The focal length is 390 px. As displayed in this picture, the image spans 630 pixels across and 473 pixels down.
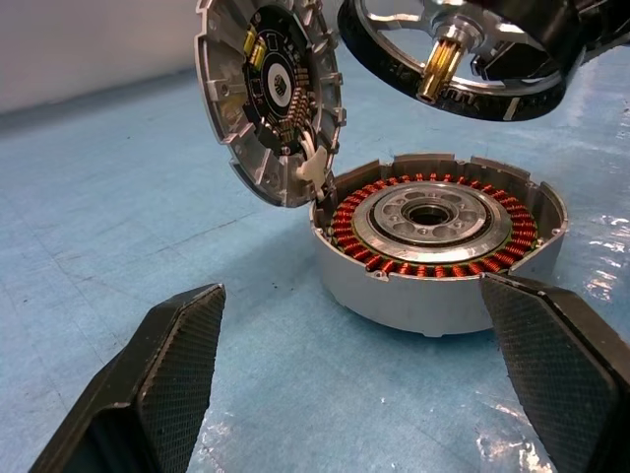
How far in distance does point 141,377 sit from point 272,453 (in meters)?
0.07

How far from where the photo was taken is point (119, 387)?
6.1 cm

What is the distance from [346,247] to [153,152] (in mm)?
219

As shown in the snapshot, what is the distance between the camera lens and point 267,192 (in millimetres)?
134

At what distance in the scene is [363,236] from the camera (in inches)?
5.81

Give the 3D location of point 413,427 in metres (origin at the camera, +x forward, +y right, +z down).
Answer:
(0.115, 0.029, 0.056)

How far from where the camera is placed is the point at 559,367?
2.79 inches

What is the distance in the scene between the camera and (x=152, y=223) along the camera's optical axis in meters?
0.22

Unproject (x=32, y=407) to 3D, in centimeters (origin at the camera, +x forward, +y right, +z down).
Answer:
(13.0, -9.7, 5.8)

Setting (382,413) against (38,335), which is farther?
(38,335)

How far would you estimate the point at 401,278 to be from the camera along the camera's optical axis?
0.387 feet

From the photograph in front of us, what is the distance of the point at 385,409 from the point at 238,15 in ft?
0.42

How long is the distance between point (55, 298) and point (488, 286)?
180 mm

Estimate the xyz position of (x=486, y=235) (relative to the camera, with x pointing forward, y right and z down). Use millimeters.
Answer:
(139, 61, -1)

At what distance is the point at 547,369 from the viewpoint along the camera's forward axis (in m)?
0.07

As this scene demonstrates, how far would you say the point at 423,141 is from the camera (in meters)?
0.28

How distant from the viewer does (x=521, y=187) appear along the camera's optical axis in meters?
0.16

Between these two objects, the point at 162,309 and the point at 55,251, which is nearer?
the point at 162,309

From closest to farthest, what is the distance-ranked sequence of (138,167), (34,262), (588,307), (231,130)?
(588,307) < (231,130) < (34,262) < (138,167)

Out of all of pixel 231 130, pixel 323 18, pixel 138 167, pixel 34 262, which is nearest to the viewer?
pixel 231 130

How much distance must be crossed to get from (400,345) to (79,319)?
13.2 cm
